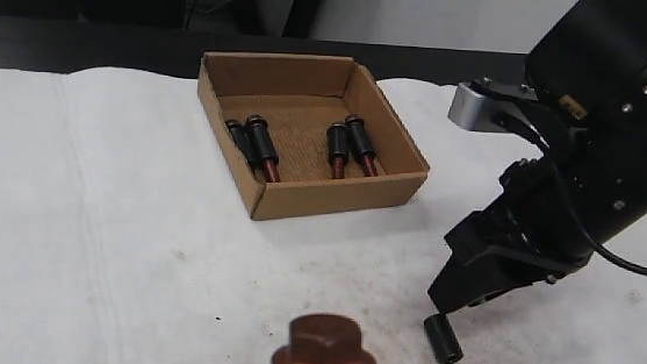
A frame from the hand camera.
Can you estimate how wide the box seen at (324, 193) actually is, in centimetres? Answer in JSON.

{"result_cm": 16.7}

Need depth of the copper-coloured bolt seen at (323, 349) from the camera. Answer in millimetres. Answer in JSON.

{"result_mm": 103}

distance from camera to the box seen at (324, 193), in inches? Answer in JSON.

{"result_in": 17.4}

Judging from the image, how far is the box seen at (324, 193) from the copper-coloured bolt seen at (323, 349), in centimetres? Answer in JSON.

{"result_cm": 34.6}

